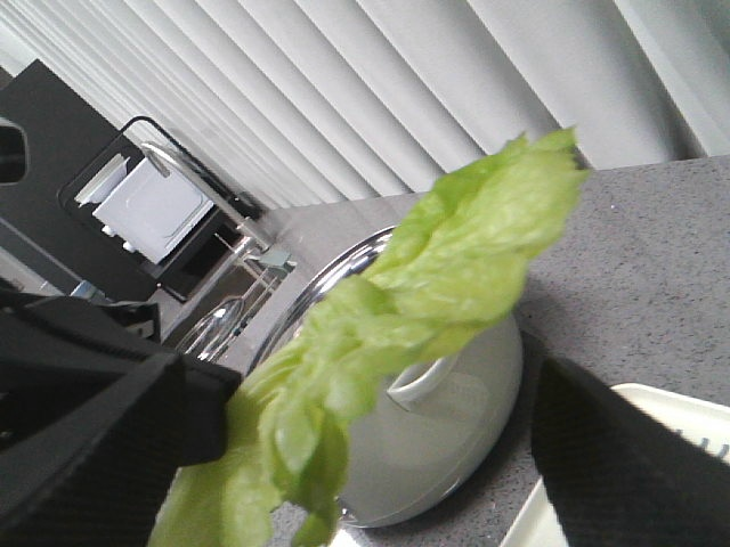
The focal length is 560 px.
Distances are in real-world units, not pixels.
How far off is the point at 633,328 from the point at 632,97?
0.230 metres

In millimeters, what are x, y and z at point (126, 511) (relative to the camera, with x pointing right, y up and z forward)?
(-39, -41, 93)

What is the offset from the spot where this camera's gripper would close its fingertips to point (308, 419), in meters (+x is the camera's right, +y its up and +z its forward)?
(-0.011, -0.001, -0.012)

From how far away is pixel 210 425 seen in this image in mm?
156

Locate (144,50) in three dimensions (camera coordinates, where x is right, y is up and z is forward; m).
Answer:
(-0.465, 0.439, 1.207)

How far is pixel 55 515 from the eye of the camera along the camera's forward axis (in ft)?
0.233

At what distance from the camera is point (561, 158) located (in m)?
0.125

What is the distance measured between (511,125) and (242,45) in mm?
468

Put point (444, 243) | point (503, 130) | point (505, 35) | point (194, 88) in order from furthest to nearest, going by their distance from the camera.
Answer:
point (194, 88)
point (503, 130)
point (505, 35)
point (444, 243)

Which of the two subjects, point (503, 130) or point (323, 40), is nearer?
point (503, 130)

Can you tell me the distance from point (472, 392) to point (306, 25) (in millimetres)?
566

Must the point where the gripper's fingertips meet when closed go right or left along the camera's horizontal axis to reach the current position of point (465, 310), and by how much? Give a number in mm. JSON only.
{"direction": "right", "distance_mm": 20}

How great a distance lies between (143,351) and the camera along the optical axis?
0.541 ft

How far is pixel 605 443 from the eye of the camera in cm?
9.2

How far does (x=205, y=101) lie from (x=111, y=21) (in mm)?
246

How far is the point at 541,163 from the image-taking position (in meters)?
0.127

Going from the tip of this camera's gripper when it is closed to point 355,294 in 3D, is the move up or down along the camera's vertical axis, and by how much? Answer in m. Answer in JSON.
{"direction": "up", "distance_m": 0.021}

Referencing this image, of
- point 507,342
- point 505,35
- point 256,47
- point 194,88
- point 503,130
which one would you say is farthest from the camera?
point 194,88

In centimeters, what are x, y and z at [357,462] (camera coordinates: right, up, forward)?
(-0.5, -14.8, 41.0)

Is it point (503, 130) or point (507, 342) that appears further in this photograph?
point (503, 130)

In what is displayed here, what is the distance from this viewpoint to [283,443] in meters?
0.109

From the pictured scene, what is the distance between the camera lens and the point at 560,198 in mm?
117

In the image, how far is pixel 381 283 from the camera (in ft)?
0.489

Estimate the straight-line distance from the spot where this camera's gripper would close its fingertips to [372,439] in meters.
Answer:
0.297

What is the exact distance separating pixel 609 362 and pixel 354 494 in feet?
0.730

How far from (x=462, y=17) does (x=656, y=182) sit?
0.267 meters

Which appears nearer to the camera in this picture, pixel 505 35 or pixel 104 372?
pixel 104 372
